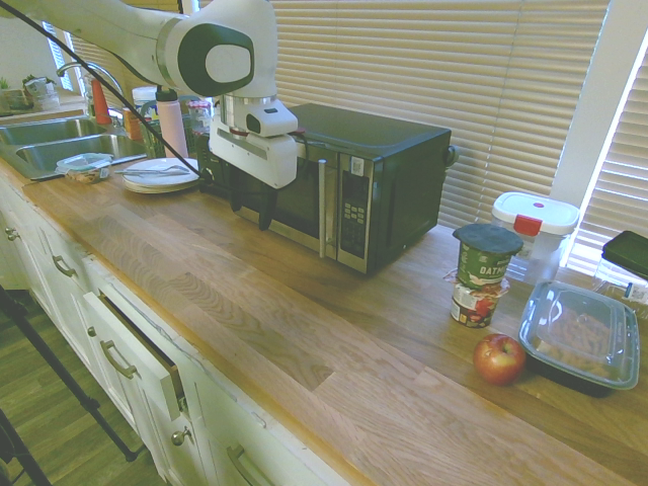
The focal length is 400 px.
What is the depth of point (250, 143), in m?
0.623
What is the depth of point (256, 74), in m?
0.560
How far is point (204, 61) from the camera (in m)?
0.479
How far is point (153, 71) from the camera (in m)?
0.523
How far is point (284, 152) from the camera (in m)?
0.582
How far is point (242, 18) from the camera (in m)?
0.515
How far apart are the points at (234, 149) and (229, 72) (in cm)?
16.6
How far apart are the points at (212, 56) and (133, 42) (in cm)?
12.4
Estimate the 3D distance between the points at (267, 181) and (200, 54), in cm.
20.1
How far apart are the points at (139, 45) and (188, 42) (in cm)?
9.5
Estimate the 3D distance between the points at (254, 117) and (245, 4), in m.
0.139
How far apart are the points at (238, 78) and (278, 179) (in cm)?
14.7
